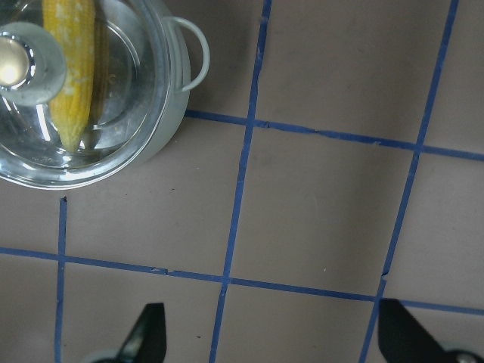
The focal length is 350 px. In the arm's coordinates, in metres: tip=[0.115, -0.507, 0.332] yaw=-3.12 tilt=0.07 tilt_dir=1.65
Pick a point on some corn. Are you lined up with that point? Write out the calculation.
Corn: at (68, 18)
Going straight down, the gripper lands at: (251, 180)
Offset right in the image ≈ -0.187 m
Offset up in the image ≈ 0.190 m
Image right, in the arm's axes = (cos(yaw), sin(yaw)) = (cos(-3.12), sin(-3.12)) = (-1.000, -0.022)
Image up, in the arm's axes = (-sin(yaw), cos(yaw)) = (0.022, -1.000)
Move = offset right * image right + offset up * image up = -0.187 * (-1.000, -0.022) + 0.190 * (0.022, -1.000) = (0.191, -0.186) m
New position = tip + move = (0.115, -0.507) + (0.191, -0.186) = (0.306, -0.693) m
Distance to move = sqrt(0.191^2 + (-0.186)^2) = 0.267 m
Lined up (within 0.02 m)? 0.267 >= 0.02, so no
